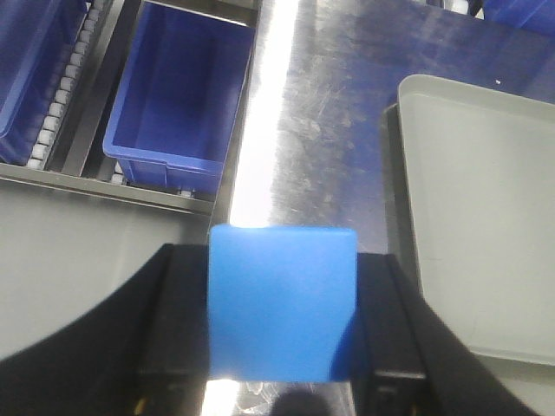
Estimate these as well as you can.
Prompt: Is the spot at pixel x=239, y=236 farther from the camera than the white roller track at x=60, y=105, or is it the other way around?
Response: Comparing the spot at pixel x=239, y=236 with the white roller track at x=60, y=105, the object at greater depth is the white roller track at x=60, y=105.

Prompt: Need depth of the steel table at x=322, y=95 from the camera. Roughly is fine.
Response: The distance from the camera to the steel table at x=322, y=95 is 378 mm.

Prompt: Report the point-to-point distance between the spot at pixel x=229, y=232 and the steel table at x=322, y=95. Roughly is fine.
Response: Going straight from the spot at pixel x=229, y=232 to the steel table at x=322, y=95 covers 302 mm.

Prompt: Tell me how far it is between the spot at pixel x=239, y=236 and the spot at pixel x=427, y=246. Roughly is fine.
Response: Between the spot at pixel x=239, y=236 and the spot at pixel x=427, y=246, the distance is 248 mm.

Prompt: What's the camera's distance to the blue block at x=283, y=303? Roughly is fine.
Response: The picture puts the blue block at x=283, y=303 at a depth of 97 mm.

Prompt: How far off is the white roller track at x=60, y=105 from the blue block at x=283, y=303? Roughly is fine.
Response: From the blue block at x=283, y=303 to the white roller track at x=60, y=105 it is 1001 mm.

